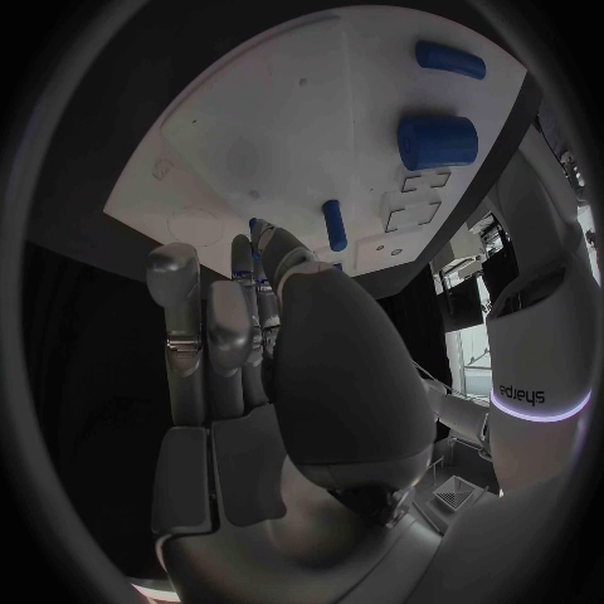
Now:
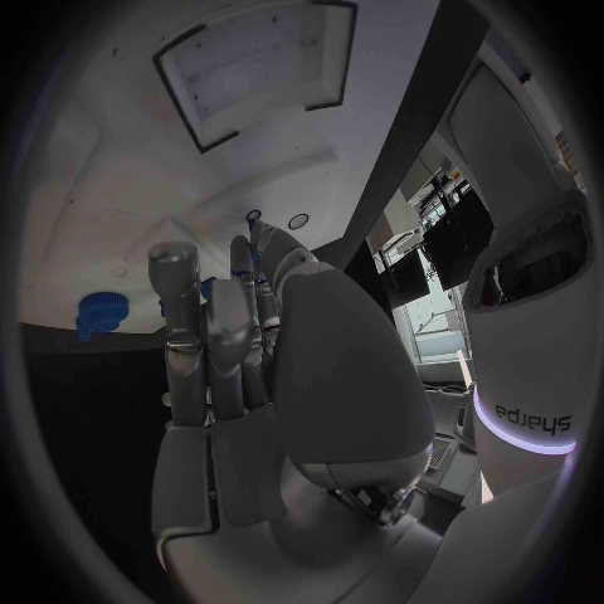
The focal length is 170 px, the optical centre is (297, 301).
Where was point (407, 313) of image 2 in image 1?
[459, 341]
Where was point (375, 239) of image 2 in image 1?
[438, 262]
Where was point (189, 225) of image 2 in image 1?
[353, 246]
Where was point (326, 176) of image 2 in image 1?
[415, 235]
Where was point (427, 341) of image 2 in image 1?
[478, 378]
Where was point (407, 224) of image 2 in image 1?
[468, 250]
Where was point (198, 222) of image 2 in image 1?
[357, 245]
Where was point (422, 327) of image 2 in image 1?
[473, 361]
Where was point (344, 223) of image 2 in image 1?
[417, 254]
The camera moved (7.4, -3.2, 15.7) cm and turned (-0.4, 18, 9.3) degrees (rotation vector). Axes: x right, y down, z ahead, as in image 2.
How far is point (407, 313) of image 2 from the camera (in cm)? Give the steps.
Same point in image 1: (459, 341)
Lens distortion: too large to triangulate
Depth by eye ≈ 342.4 cm
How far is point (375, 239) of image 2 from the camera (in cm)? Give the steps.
Same point in image 1: (438, 262)
Lens distortion: too large to triangulate
Depth by eye ≈ 142.1 cm
